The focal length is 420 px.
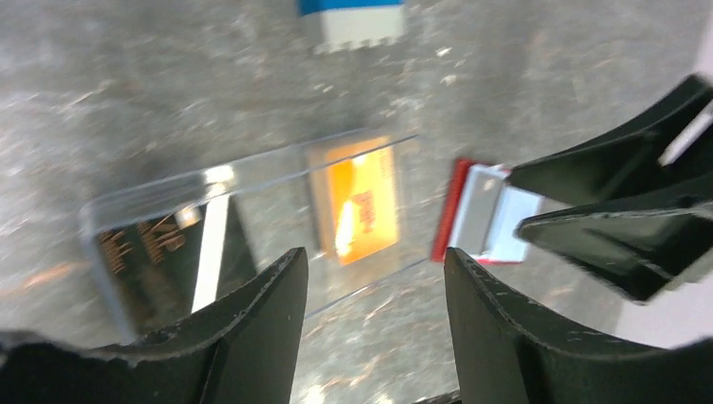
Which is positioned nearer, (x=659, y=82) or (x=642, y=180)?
(x=642, y=180)

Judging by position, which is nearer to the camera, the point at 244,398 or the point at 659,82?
the point at 244,398

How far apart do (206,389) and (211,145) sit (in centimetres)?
22.3

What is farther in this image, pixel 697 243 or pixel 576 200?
pixel 576 200

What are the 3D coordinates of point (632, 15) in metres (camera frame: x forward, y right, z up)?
(0.521, 0.362, 0.245)

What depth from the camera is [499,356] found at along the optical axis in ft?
0.26

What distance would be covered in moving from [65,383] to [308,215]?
0.901 ft

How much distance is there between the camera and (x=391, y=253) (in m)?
0.37

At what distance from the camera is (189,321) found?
8.6 centimetres

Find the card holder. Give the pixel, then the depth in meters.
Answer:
(477, 213), 0.424 meters

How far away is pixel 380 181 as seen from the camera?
30.9cm

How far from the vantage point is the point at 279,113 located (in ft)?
0.93

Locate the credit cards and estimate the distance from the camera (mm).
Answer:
[356,208], 302 mm

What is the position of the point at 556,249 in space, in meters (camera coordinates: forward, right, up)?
(0.228, 0.113, -0.027)

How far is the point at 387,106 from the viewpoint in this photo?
0.33 metres

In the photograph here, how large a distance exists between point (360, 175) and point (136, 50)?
0.499ft

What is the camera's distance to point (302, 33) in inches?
10.96

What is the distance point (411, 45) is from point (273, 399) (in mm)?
298

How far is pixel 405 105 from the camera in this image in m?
0.34
